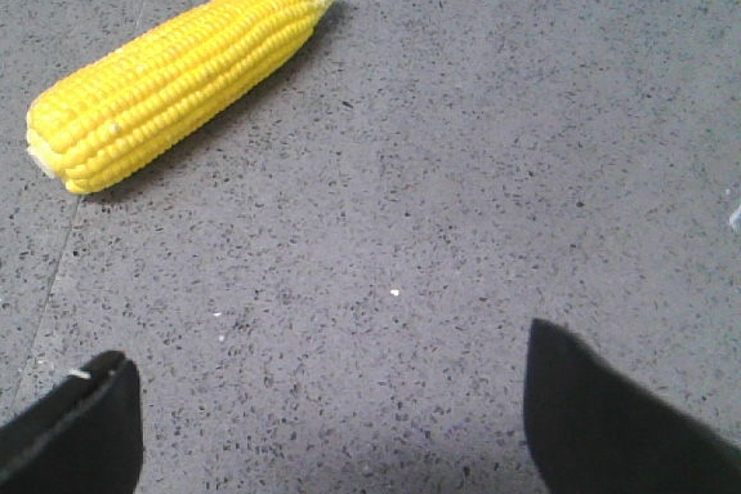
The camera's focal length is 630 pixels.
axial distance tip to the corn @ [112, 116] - 0.171m
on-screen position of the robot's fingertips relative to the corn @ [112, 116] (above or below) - below
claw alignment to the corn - 0.095m left, 0.016m up
